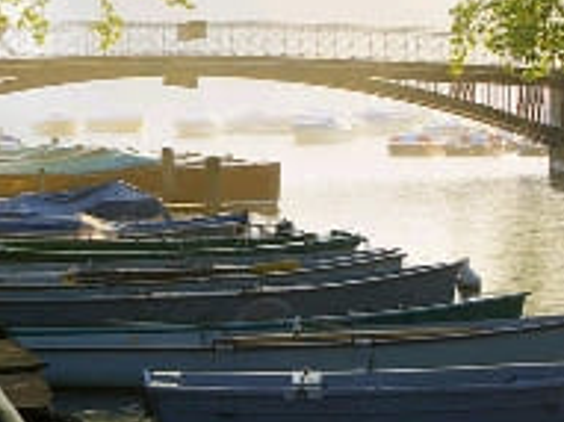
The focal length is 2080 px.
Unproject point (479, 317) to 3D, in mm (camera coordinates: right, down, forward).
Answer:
(1812, 973, 19371)

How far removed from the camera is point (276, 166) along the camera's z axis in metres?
56.9

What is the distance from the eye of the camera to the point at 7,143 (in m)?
75.4

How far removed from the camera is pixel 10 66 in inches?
2745

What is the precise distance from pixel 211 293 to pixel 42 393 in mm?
10245

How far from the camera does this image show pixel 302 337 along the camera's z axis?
1694 cm

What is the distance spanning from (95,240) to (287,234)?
2.43 meters

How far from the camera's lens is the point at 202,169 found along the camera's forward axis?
5507cm

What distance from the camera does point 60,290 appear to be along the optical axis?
2011 centimetres

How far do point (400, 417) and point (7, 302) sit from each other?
646 cm

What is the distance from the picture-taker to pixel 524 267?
3502 cm

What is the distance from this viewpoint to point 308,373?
48.2 ft

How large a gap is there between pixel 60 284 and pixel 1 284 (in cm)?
59

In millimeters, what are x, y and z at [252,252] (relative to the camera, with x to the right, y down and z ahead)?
(-341, 474, 23922)

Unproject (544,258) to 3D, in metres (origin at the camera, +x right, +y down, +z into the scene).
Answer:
(4.55, 0.81, 36.62)

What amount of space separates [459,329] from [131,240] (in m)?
8.56

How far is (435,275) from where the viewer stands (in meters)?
22.1
